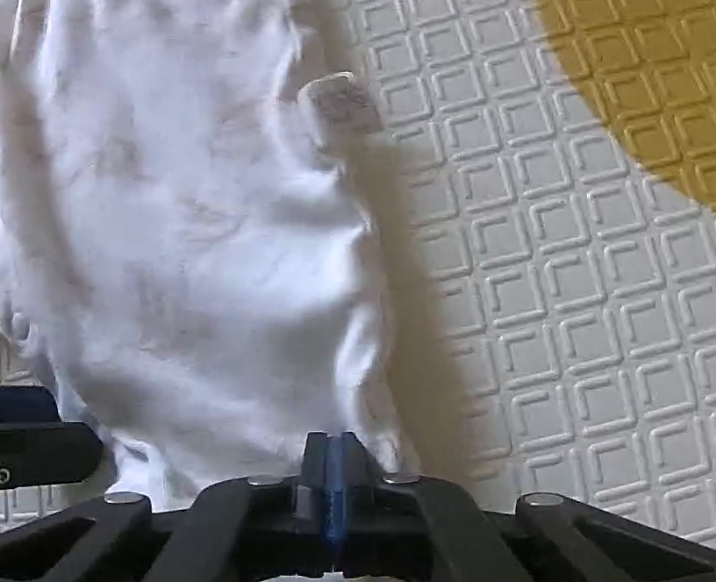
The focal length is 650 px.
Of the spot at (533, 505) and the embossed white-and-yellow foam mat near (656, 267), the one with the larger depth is the embossed white-and-yellow foam mat near (656, 267).
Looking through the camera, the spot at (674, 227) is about 16.9 cm away.
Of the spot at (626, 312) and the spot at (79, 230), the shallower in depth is the spot at (626, 312).
